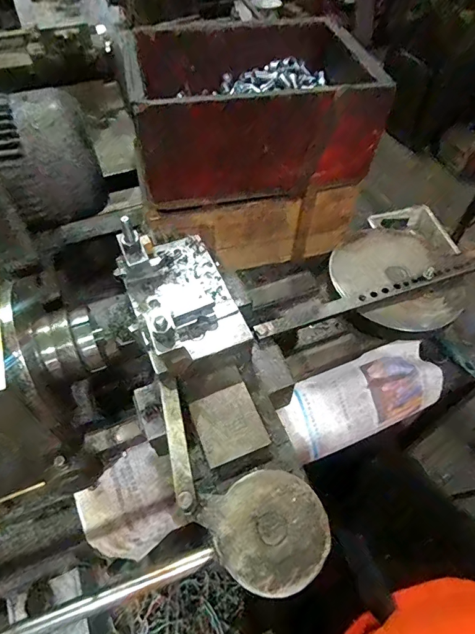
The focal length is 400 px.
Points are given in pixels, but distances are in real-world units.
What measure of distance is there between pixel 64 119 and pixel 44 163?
0.071 m

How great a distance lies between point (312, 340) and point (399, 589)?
30.9 centimetres

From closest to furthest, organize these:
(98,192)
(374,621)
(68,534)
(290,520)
(290,520)
(374,621)
(68,534)
(98,192)

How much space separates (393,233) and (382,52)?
2.042 m

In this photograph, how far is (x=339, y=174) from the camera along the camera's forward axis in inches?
25.02

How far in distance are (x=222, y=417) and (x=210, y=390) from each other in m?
0.035

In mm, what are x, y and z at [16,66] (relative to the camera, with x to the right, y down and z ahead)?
(-564, -638, 1020)

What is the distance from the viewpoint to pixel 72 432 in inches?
17.61

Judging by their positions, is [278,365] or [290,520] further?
[278,365]

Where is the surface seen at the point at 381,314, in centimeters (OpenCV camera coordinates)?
(19.0, -0.3, 52.8)

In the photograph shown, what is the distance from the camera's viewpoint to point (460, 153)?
2.260 metres

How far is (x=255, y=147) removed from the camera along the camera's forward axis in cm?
56.5

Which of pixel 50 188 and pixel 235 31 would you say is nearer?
pixel 50 188

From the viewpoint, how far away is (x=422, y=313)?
0.536 m

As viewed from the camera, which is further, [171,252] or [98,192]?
[98,192]

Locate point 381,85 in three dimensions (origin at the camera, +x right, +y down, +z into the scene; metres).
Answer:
(0.193, -0.311, 0.538)

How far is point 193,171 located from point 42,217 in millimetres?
238

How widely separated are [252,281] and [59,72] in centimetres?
80.2

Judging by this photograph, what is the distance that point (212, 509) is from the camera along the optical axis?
0.370 metres

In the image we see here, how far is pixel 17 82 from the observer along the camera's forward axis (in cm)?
104.0

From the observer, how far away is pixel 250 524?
0.362m

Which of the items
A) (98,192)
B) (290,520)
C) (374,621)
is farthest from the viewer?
(98,192)

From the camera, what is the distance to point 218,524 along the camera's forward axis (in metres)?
0.363
